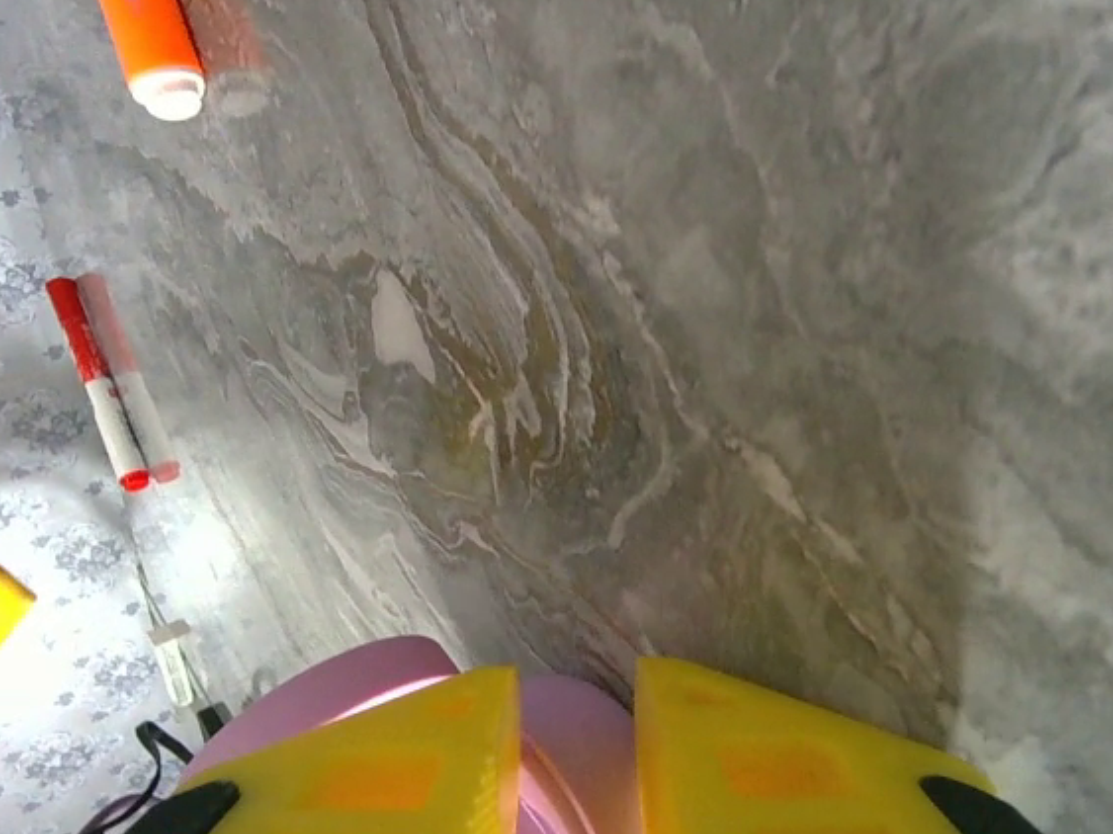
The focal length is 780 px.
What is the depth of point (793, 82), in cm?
6.2
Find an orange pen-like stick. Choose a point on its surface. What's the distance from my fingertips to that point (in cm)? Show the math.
Where the fingertips would meet: pixel (578, 698), depth ≈ 9.3 cm
Orange pen-like stick: pixel (143, 14), depth ≈ 16.7 cm
Ahead = object depth − fingertip depth = 16.7 − 9.3 = 7.4 cm
Right of the fingertips ≈ -9.4 cm
Down from the fingertips ≈ -12.1 cm
Total distance = √(ahead² + right² + down²) = √(7.4² + (-9.4)² + (-12.1)²) = 17.0 cm
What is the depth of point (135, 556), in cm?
66.0
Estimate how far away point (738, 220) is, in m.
0.07
